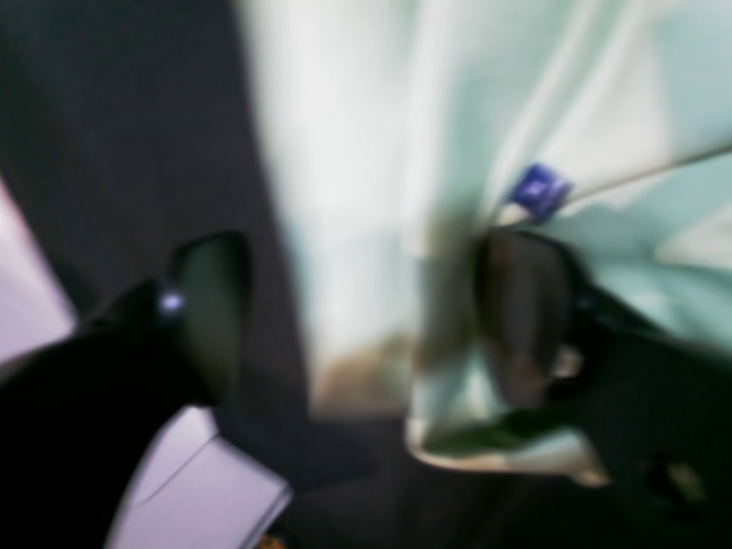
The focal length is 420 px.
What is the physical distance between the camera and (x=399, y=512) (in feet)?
0.99

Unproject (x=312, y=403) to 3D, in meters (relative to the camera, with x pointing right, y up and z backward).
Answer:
(-0.036, -0.088, -0.281)

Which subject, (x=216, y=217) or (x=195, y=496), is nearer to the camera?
(x=216, y=217)

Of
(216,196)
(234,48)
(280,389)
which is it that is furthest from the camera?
(280,389)

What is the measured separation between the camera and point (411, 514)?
291mm

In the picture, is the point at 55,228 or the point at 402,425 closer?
the point at 402,425

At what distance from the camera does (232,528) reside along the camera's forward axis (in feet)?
1.16

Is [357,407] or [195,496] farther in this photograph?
[195,496]

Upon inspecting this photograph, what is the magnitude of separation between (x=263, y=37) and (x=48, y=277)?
0.45 m

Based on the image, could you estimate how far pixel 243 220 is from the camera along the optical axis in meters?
0.21

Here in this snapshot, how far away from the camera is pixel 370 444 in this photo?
0.886 ft

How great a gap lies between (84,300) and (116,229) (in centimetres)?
19.5

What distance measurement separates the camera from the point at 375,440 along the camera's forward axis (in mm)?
264

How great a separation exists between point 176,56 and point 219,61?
0.089ft

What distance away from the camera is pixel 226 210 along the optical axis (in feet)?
0.71

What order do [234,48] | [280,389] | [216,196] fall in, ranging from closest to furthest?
[234,48], [216,196], [280,389]

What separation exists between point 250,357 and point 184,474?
0.579ft

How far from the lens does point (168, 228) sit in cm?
25.5

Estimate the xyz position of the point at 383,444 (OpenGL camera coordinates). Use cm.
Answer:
(1.1, -10.8, -26.1)

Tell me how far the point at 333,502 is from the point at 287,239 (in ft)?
0.91

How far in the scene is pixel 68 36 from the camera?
0.705ft

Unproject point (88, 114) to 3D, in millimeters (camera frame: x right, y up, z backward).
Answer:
(-160, 92, -241)

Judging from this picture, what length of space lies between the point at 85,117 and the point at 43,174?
11.0 centimetres
